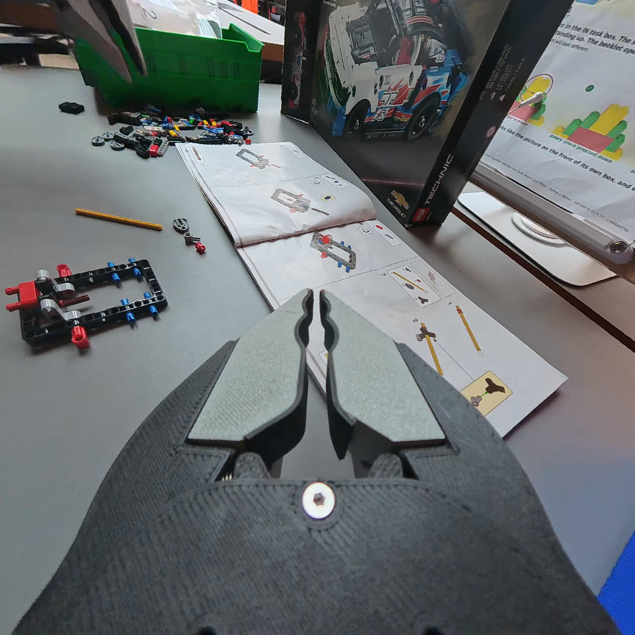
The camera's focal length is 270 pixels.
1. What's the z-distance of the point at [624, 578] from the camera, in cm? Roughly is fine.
Somewhere near 15 centimetres.
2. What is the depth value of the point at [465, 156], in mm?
303 millimetres or so.
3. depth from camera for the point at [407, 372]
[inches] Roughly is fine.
About 3 inches.
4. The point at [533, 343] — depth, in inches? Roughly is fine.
I'd say 10 inches.
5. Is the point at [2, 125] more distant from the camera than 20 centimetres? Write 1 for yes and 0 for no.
1
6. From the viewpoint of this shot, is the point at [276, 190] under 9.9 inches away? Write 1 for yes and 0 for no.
0
